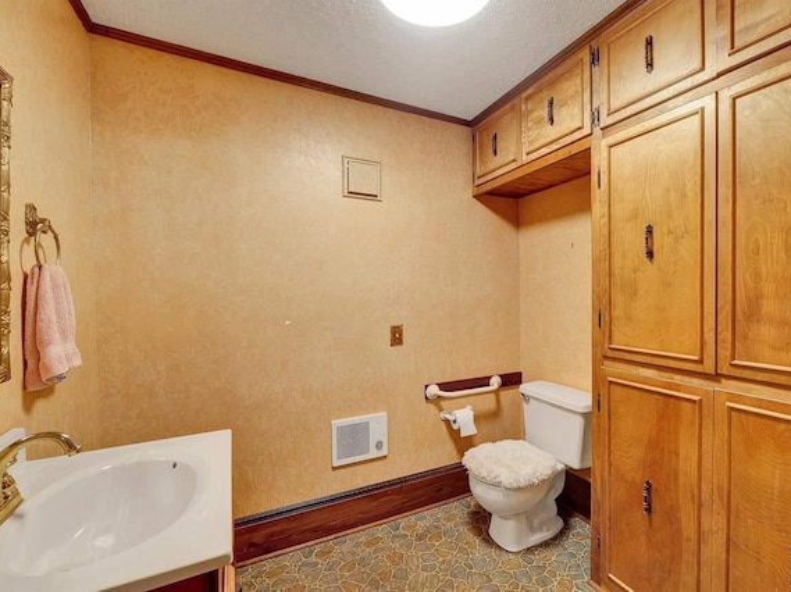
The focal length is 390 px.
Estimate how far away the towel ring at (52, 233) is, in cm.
120.8
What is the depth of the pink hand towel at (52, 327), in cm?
113.4
